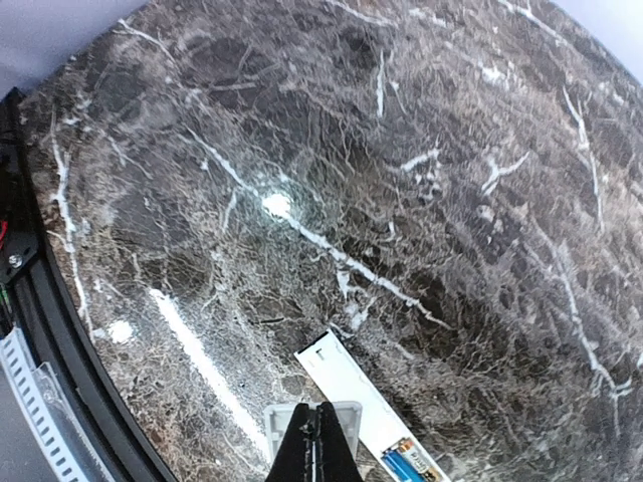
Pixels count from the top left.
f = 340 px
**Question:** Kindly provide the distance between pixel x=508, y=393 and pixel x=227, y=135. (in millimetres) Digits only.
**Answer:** 317

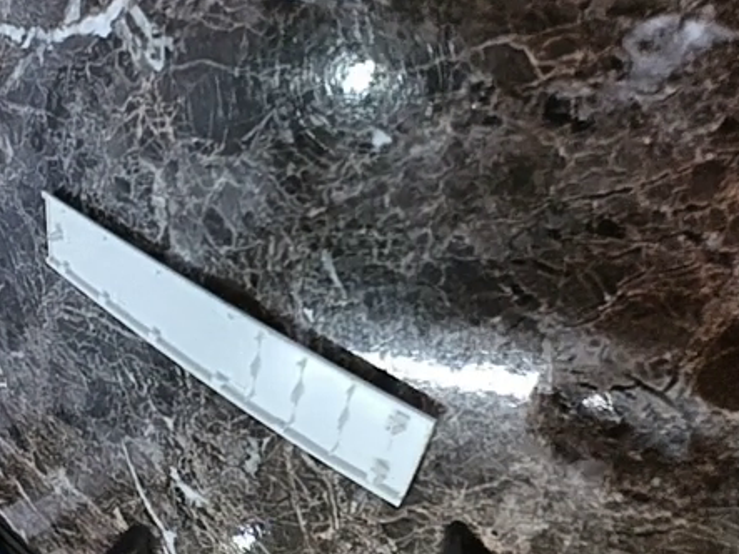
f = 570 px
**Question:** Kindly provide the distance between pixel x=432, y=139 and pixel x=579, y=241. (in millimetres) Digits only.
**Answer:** 32

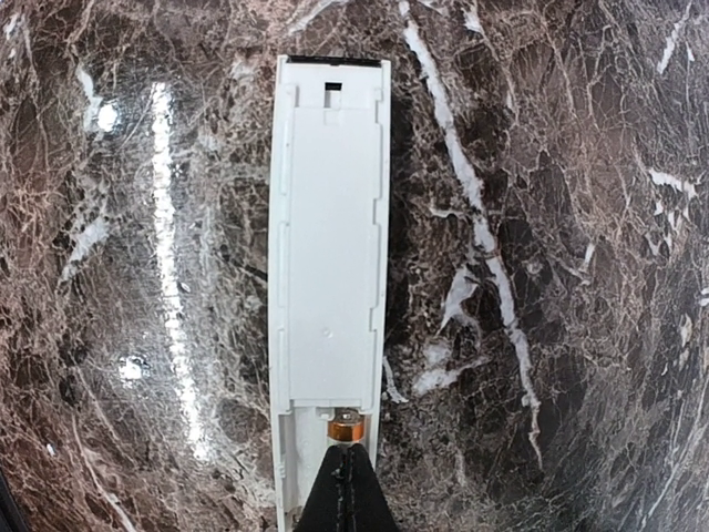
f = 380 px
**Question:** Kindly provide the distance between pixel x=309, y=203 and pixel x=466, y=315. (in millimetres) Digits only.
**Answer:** 64

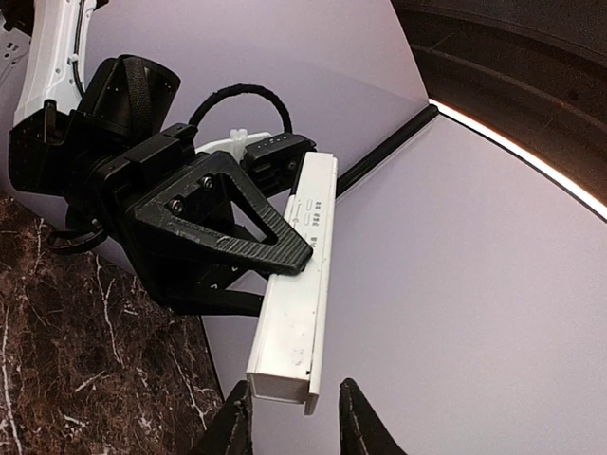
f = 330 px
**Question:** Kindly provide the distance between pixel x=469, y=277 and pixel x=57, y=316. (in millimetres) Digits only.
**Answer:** 794

